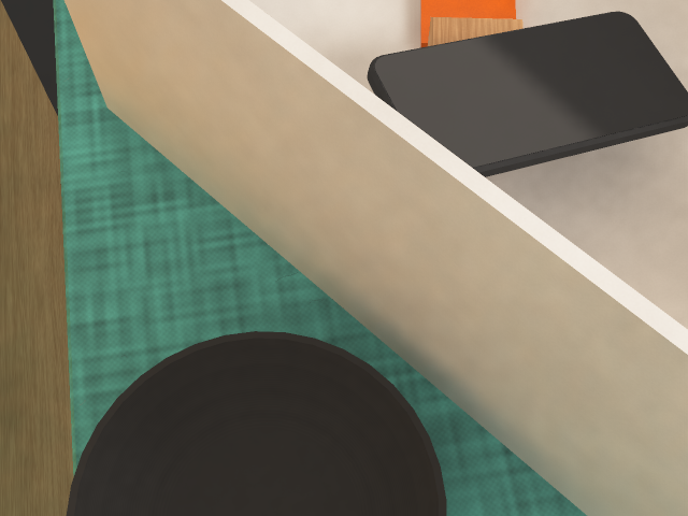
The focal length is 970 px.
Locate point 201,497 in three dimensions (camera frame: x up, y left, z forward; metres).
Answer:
(-0.099, 0.059, 0.400)

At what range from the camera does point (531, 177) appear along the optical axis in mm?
466

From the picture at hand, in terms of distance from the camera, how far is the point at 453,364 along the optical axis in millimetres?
387

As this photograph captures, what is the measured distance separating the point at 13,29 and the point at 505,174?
32.56 inches

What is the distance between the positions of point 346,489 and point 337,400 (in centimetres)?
3.7

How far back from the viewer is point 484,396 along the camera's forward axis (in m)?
0.387

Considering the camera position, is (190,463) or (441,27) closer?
(190,463)

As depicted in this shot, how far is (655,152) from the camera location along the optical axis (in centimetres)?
47.1

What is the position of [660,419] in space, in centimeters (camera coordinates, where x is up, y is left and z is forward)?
(-4.8, -9.4, 28.8)

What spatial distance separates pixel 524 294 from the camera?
295 millimetres

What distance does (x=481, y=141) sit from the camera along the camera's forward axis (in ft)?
1.316

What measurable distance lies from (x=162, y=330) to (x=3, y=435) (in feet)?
1.611

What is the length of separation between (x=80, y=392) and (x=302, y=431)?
0.100 meters

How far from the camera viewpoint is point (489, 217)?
0.904ft

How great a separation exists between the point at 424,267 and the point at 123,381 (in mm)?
162

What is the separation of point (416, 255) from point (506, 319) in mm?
39

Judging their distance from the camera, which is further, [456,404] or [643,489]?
[456,404]

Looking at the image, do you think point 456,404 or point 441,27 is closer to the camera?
point 456,404

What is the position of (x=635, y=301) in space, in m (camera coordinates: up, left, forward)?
(-0.012, -0.078, 0.257)

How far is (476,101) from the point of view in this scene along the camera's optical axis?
1.353ft

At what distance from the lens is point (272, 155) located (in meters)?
0.366

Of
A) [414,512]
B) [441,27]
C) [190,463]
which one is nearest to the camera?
[414,512]

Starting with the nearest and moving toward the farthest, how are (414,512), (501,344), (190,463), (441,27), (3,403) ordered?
(501,344), (414,512), (190,463), (441,27), (3,403)
